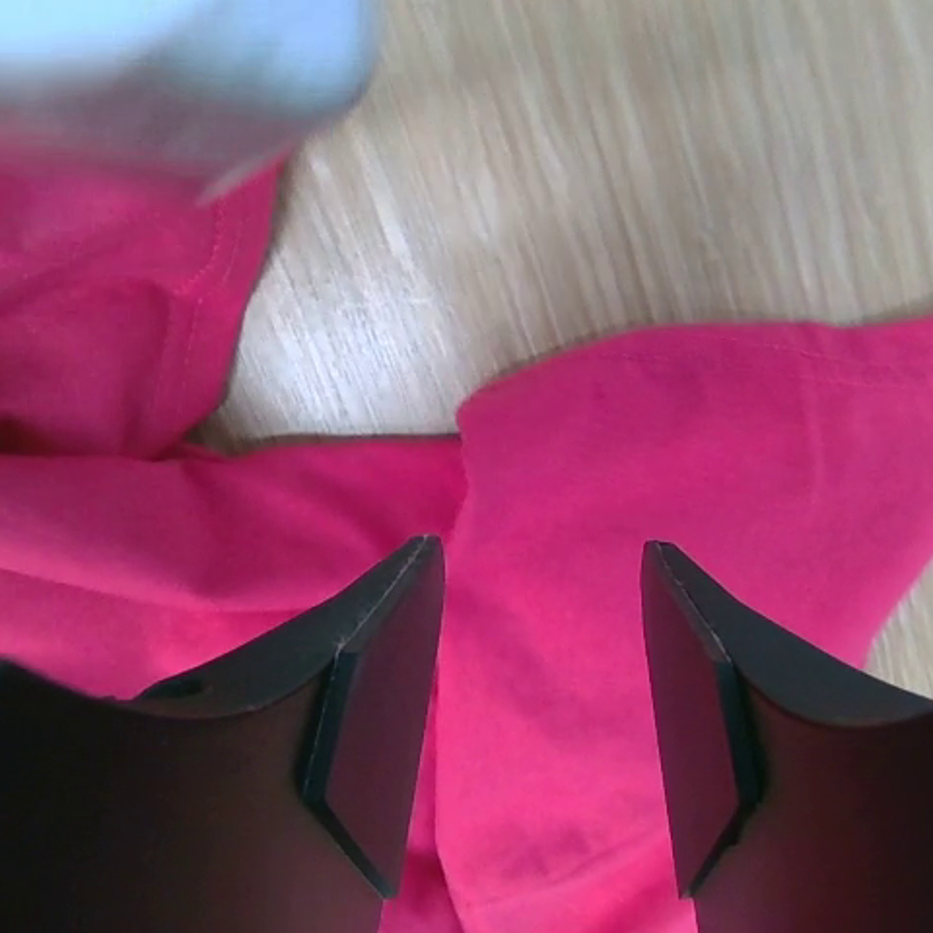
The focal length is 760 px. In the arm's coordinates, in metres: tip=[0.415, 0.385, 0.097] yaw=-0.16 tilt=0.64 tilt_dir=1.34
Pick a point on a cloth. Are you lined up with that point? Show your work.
Cloth: at (105, 552)
Going straight down, the gripper lands at: (530, 488)
Offset right in the image ≈ -0.096 m
Offset up in the image ≈ -0.006 m
Image right, in the arm's axes = (cos(yaw), sin(yaw)) = (cos(-0.16), sin(-0.16)) = (0.987, -0.159)
Image up, in the arm's axes = (-sin(yaw), cos(yaw)) = (0.159, 0.987)
Move = offset right × image right + offset up × image up = -0.096 × (0.987, -0.159) + (-0.006) × (0.159, 0.987) = (-0.096, 0.009) m
Target = tip + move = (0.415, 0.385) + (-0.096, 0.009) = (0.319, 0.394) m
Distance to move = √((-0.096)² + 0.009²) = 0.096 m
Lined up (within 0.02 m)? 0.096 ≥ 0.02, so no
